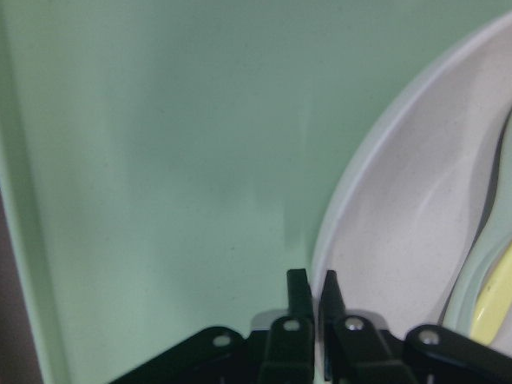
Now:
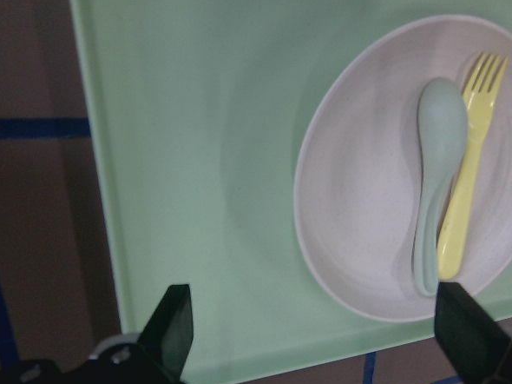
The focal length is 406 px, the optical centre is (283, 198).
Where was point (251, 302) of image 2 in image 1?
out of view
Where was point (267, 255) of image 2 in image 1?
hidden
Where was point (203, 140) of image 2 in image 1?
[167, 194]
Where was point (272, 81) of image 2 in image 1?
[268, 105]
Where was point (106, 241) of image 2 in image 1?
[26, 346]
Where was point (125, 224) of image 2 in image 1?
[54, 320]
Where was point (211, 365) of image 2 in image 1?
out of view
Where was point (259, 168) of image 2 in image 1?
[251, 226]
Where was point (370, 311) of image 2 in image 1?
out of view
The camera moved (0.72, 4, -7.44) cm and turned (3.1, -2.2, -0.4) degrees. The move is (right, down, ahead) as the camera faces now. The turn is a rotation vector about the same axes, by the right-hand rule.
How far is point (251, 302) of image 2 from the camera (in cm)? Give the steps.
In image 1: out of view, so can't triangulate
Estimated depth ~ 27.5 cm
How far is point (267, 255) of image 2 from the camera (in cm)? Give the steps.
In image 1: hidden, so can't triangulate
Estimated depth ~ 26.9 cm
